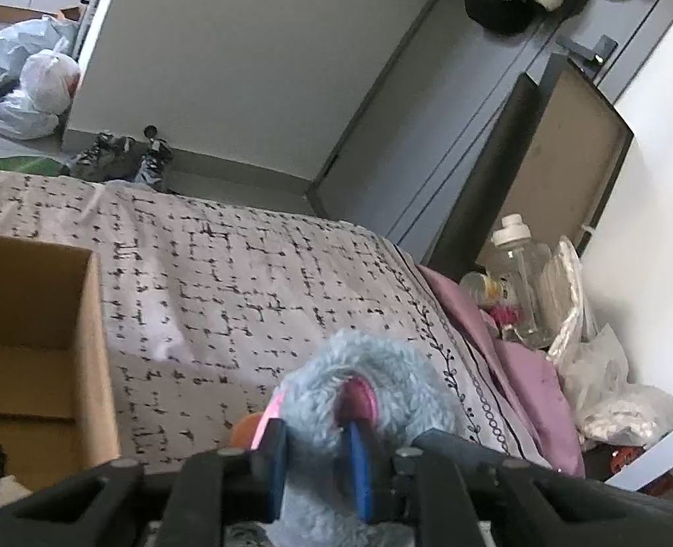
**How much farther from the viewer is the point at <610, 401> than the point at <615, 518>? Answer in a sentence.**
The point at <610, 401> sits deeper in the scene than the point at <615, 518>, by 59.0 centimeters.

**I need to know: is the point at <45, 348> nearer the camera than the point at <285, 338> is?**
Yes.

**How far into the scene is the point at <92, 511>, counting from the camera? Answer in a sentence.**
The distance from the camera to the point at <92, 511> comes out to 6.7 centimeters.

